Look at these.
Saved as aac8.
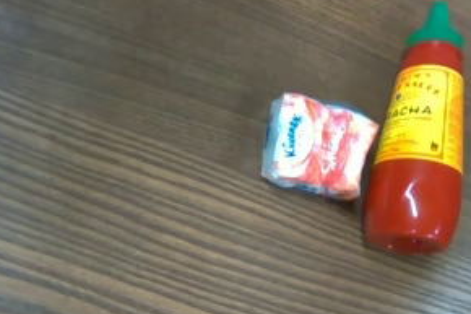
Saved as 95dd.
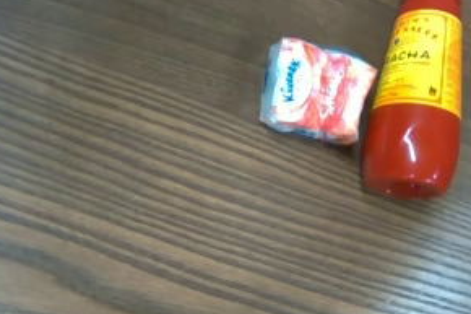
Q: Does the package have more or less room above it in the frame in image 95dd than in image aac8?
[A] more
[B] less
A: [B]
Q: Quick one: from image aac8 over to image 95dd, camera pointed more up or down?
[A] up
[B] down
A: [B]
